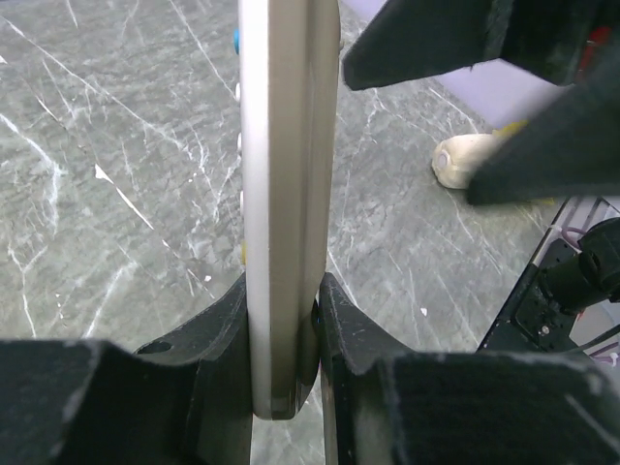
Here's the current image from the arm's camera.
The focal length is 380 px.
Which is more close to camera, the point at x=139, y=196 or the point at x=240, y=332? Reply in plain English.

The point at x=240, y=332, it seems.

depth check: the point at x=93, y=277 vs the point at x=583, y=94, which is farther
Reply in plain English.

The more distant is the point at x=93, y=277.

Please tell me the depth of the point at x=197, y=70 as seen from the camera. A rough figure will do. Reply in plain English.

53 centimeters, roughly.

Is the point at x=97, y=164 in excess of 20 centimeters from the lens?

Yes

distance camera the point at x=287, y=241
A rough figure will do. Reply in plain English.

Close to 9 centimeters.

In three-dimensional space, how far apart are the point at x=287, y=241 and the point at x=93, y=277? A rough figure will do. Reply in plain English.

32 centimeters

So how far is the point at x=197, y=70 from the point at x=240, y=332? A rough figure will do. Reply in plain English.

roughly 52 centimeters

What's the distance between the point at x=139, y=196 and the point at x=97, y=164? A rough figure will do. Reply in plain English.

Looks like 6 centimeters.

